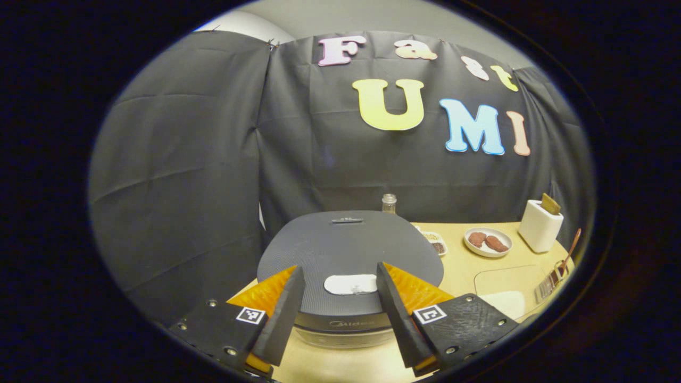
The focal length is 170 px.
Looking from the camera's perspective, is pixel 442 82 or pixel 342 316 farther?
pixel 442 82

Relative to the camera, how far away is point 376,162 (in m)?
0.786

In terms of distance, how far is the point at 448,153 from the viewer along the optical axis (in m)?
0.693

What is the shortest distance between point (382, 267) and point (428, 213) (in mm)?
758

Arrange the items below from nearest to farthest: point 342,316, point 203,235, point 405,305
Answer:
1. point 405,305
2. point 342,316
3. point 203,235

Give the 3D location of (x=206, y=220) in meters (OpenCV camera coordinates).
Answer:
(-0.588, 0.143, 0.568)

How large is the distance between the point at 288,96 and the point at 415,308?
3.558 feet

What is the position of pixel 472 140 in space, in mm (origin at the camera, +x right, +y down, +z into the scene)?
(683, -299, 641)

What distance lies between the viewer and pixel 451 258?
405 mm

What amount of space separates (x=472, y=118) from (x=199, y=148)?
1.346 m

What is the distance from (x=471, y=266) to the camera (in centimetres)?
33.9

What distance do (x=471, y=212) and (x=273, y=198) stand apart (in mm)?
1125

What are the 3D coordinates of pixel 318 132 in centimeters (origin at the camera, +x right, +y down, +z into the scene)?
(-10.7, -34.9, 82.1)

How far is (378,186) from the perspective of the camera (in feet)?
2.651

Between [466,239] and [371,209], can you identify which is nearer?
[466,239]

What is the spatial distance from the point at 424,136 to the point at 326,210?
2.162 ft

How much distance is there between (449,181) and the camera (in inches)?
28.15

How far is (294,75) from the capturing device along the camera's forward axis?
78.5cm

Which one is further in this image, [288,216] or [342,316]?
[288,216]

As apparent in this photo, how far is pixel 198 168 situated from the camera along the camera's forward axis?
1.759 ft

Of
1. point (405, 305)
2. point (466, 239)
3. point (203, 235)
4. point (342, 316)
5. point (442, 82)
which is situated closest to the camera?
point (405, 305)

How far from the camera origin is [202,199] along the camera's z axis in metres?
0.561

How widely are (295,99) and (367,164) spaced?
1.928 ft
